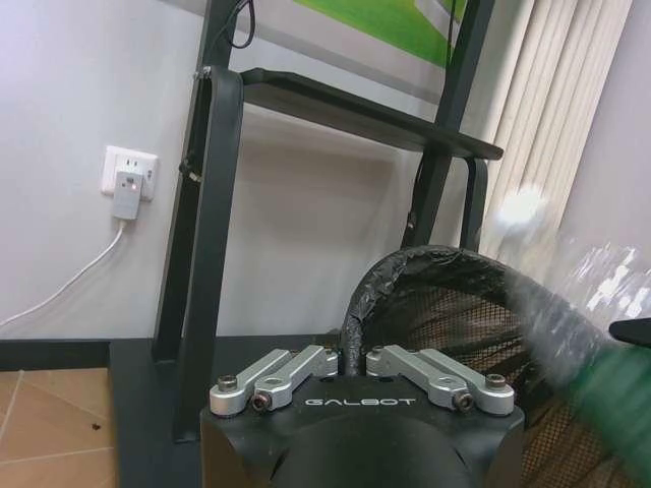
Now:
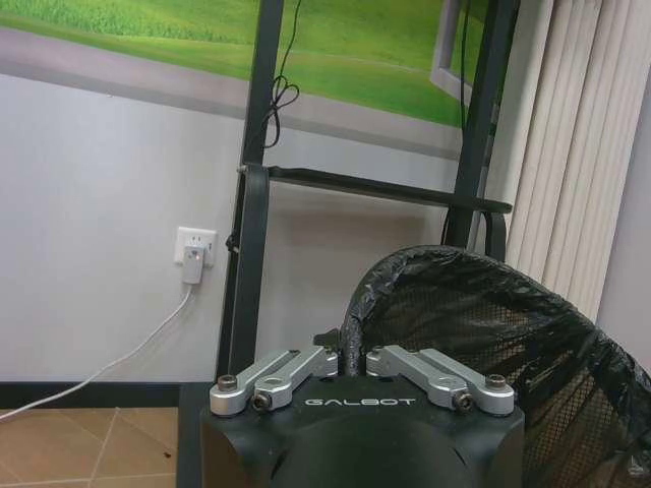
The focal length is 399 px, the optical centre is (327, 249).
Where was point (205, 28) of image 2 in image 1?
out of view
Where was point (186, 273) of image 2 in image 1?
[118, 206]
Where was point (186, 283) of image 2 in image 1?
[118, 218]
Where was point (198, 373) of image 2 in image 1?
[133, 328]
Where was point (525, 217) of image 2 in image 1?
[498, 169]
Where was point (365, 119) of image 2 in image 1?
[342, 40]
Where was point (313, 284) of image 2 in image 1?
[271, 228]
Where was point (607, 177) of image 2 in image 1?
[572, 136]
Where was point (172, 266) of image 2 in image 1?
[99, 196]
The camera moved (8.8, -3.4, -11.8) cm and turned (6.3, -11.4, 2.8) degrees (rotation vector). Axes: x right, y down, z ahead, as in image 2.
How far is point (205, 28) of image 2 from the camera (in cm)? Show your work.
In image 1: out of view, so can't triangulate
Depth ~ 83.6 cm
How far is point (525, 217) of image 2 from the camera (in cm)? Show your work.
In image 1: (498, 169)
Lens distortion: small
Without the rotation = (498, 169) rotated by (-6.3, 11.4, -2.8) degrees = (594, 196)
Parallax in x = 594 - 525 = 69 px
Pixels from centre = 594 - 327 = 267 px
Depth = (focal length * move right - pixels from centre * move ahead) / parallax = (399 * 8.8 - 267 * (-11.8)) / 69 = (3511.2 - (-3150.6)) / 69 = 6661.8 / 69 = 96.5 cm
